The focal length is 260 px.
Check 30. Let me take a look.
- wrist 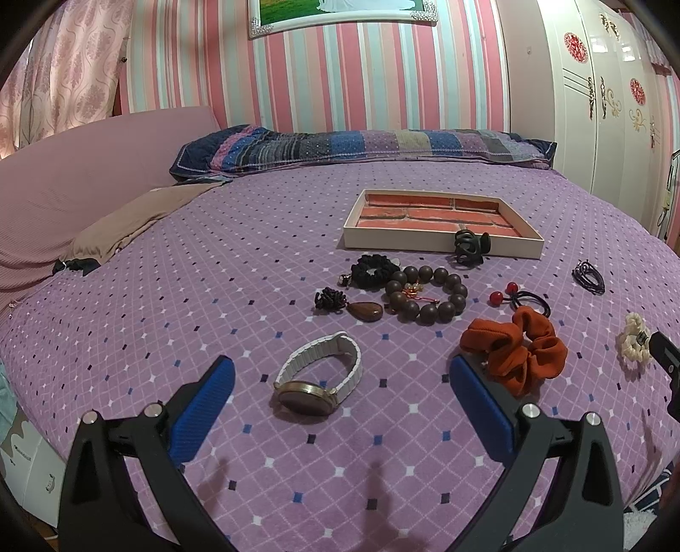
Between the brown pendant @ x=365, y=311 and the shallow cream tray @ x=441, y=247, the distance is 7 inches.
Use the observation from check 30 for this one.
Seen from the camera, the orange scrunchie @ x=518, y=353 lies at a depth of 6 inches.
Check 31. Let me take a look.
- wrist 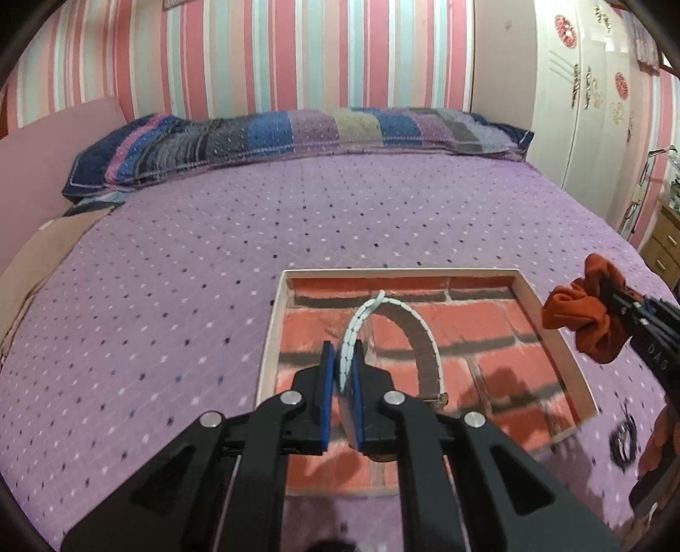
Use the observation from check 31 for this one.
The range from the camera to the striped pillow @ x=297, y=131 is 32 inches.
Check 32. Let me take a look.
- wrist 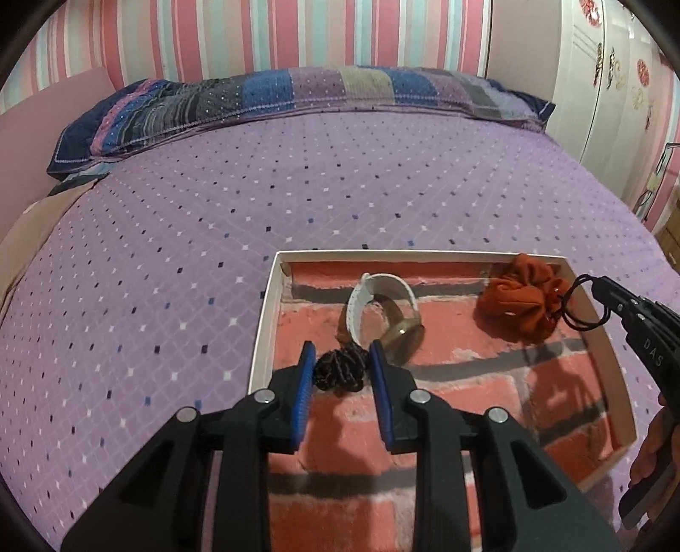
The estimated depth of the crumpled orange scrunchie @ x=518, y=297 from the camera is 7 inches.
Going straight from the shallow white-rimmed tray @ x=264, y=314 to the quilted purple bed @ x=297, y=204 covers 8 inches.
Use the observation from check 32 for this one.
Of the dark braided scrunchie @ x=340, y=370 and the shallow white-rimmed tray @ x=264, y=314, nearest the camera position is the dark braided scrunchie.
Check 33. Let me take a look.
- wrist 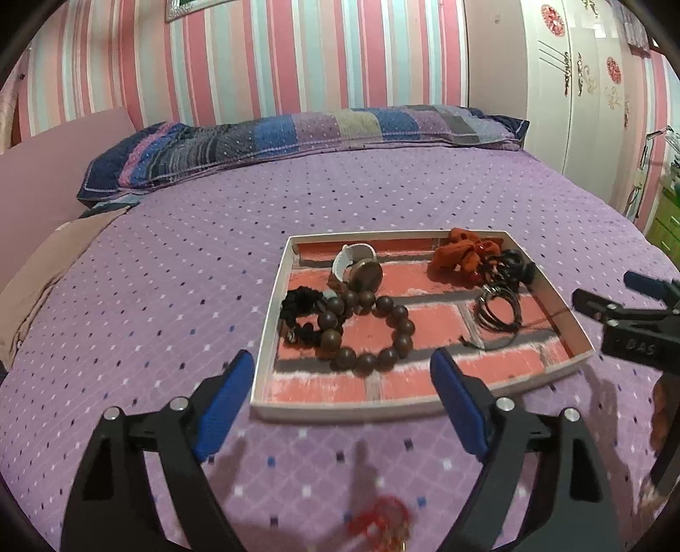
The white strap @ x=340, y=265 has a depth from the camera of 13 inches.
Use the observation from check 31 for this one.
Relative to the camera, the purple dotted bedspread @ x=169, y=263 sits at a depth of 15 inches.
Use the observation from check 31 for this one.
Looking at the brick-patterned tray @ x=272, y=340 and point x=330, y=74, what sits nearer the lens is the brick-patterned tray @ x=272, y=340.
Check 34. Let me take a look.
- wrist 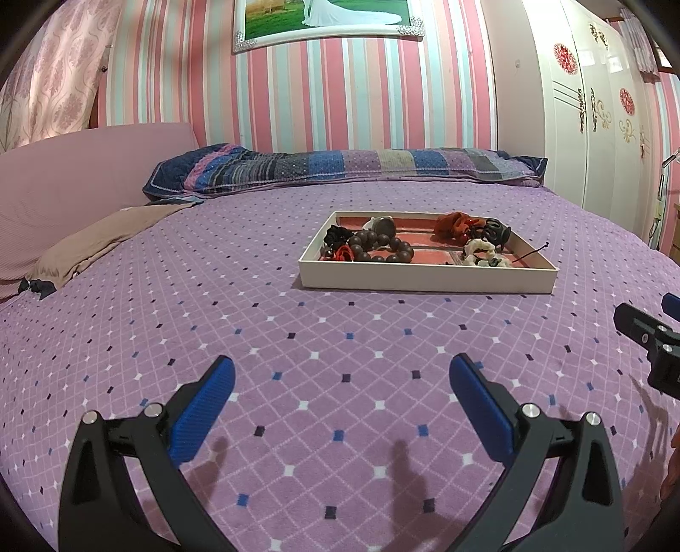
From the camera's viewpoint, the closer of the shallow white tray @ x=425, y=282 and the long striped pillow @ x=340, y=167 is the shallow white tray.
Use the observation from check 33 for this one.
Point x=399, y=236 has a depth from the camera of 14 inches.
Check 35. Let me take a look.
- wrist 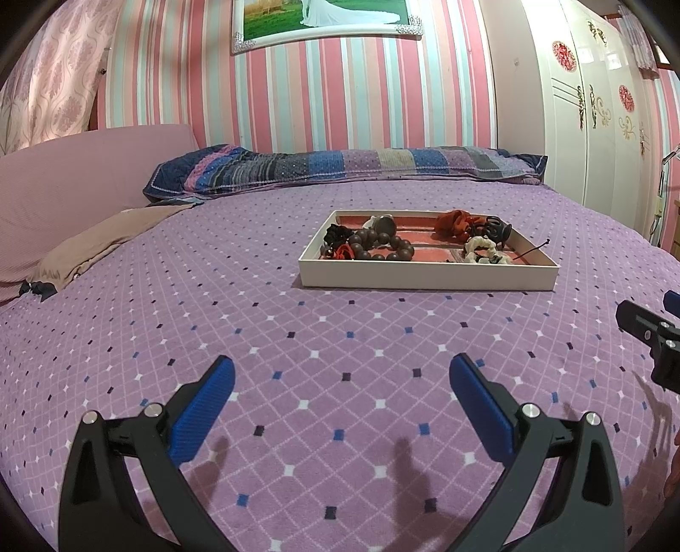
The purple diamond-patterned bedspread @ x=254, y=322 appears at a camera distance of 10 inches.
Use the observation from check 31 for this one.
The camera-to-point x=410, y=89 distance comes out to 49 inches.
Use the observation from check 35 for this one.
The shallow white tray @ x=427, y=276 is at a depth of 11 inches.
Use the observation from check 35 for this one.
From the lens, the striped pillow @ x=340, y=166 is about 44 inches away.
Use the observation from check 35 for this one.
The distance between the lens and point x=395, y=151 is 45 inches.
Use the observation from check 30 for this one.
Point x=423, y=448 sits 6 inches from the camera.
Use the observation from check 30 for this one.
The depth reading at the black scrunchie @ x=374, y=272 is 12 inches.
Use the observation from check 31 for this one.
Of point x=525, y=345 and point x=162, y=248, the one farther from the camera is point x=162, y=248.
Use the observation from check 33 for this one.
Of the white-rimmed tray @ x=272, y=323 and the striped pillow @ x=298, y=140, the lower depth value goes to the white-rimmed tray.
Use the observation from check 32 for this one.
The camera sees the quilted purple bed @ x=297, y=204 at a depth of 13 inches.
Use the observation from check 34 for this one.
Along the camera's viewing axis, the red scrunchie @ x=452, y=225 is 16 inches out.
